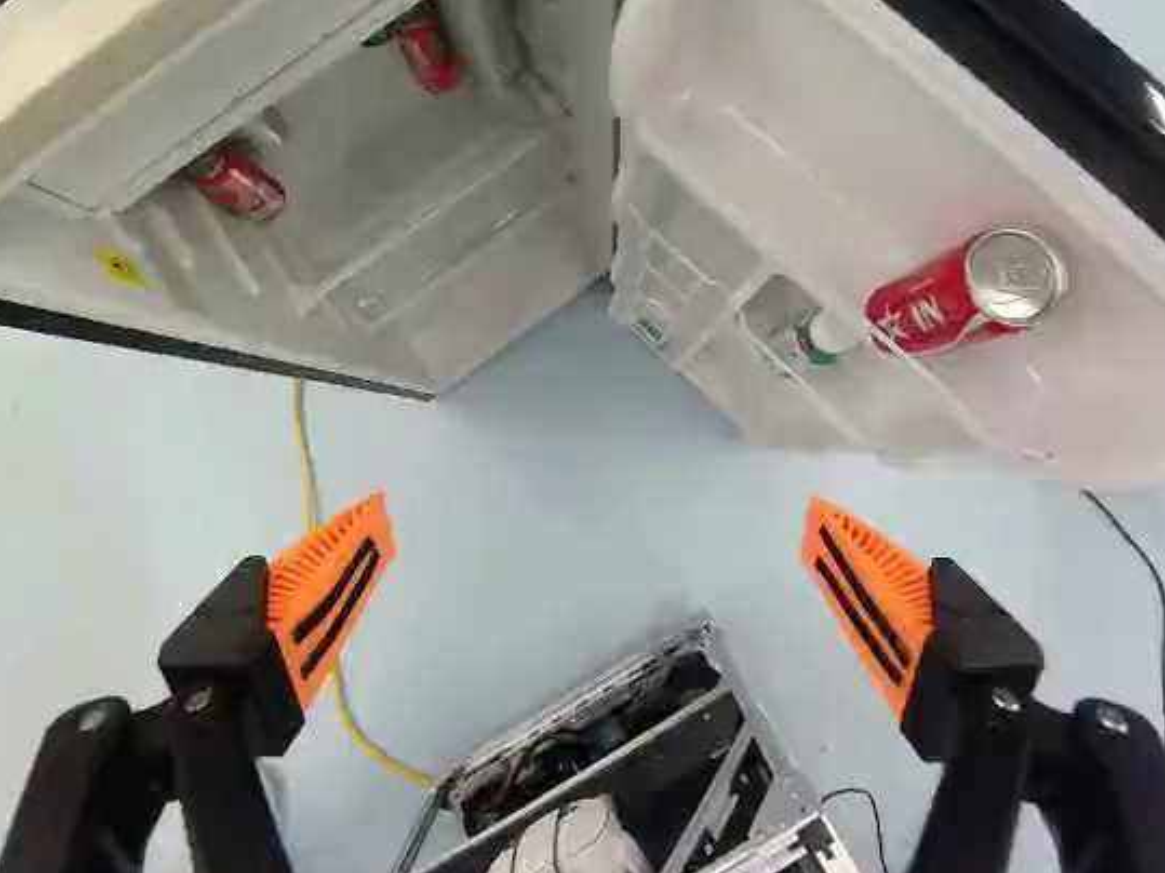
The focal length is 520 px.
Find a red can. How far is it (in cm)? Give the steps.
Location: (924, 303)
Edge pixels: (943, 255), (988, 336)
Apparent size = sqrt((988 - 943)^2 + (336 - 255)^2) = 93 px
Actual size ≈ 5.0 cm
Distance from the camera = focal length * actual size / apparent size = 520 * 5.0 / 93 = 28.0 cm
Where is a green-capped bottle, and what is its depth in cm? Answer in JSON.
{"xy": [822, 336], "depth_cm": 42.8}
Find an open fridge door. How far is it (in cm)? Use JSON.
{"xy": [818, 72], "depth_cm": 28.4}
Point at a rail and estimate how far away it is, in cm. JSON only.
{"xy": [924, 366], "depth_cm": 33.5}
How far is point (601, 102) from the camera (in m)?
0.51
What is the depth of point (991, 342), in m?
0.33
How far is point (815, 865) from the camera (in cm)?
44.0
